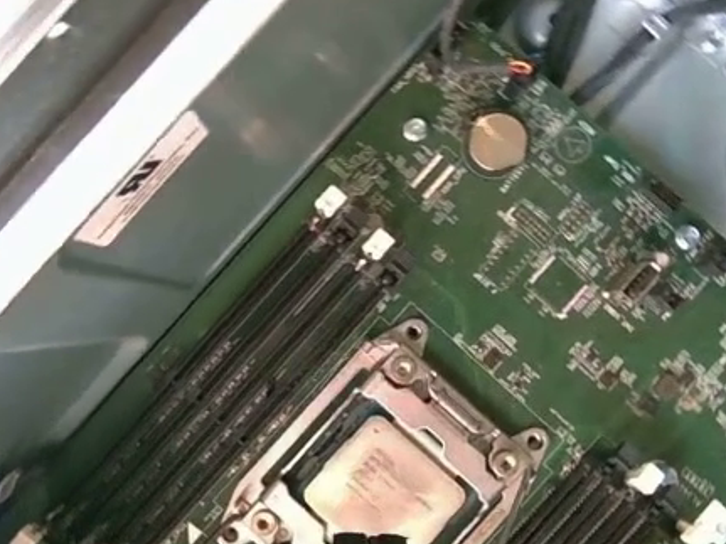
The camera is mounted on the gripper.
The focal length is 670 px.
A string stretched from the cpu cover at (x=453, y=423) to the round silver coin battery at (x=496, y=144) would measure 3.7 inches.
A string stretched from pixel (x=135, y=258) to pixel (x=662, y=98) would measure 8.0 inches.
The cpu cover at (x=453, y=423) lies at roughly 8.7 inches from the camera.
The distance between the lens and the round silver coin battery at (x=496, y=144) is 9.0 inches.
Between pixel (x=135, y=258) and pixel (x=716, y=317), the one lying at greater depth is pixel (x=716, y=317).
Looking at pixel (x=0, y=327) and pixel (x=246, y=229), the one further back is pixel (x=246, y=229).
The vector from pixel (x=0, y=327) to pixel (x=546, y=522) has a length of 7.2 inches.
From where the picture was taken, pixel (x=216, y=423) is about 8.6 inches away.
